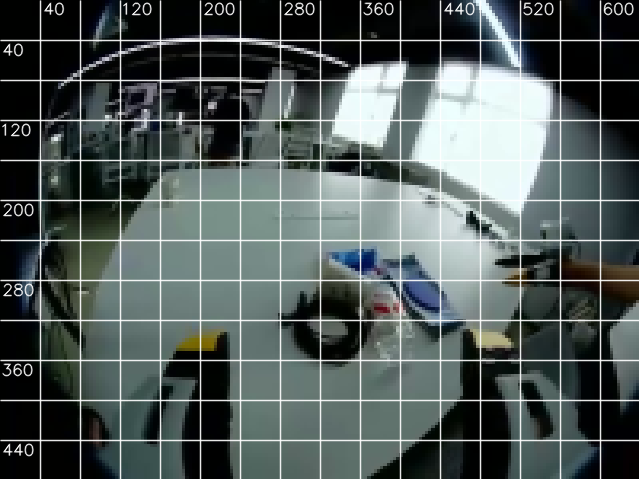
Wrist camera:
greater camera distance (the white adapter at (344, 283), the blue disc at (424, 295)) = the blue disc
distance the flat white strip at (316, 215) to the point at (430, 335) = 47 centimeters
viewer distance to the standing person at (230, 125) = 201 centimeters
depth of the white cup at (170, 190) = 46 centimeters
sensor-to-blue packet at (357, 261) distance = 44 centimeters
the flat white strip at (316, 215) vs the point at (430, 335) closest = the point at (430, 335)
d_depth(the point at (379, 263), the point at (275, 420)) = 30 centimeters
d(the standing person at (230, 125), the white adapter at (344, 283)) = 264 centimeters
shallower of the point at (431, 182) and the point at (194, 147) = the point at (194, 147)
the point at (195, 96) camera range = 189 centimeters
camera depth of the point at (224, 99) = 179 centimeters
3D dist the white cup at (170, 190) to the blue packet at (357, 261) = 57 centimeters
